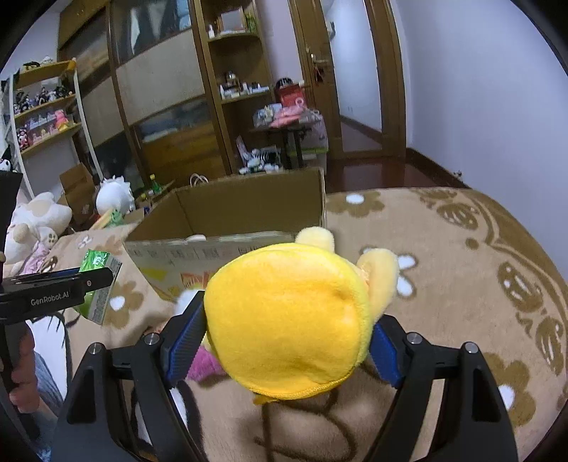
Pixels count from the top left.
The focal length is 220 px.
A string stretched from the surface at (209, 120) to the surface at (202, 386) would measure 5 ft.
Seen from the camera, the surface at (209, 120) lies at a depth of 4 ft.
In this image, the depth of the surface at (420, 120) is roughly 5 ft.
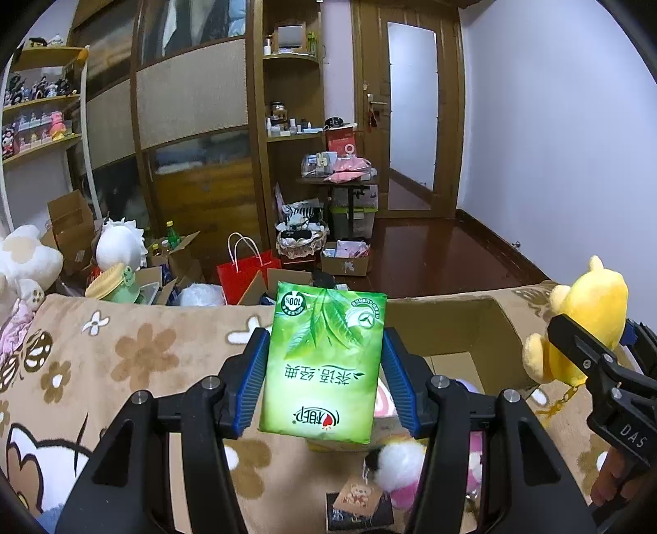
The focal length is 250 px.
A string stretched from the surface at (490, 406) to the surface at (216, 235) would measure 5 ft.
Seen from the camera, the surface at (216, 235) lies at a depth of 5 ft.
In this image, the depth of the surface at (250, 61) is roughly 3 ft.
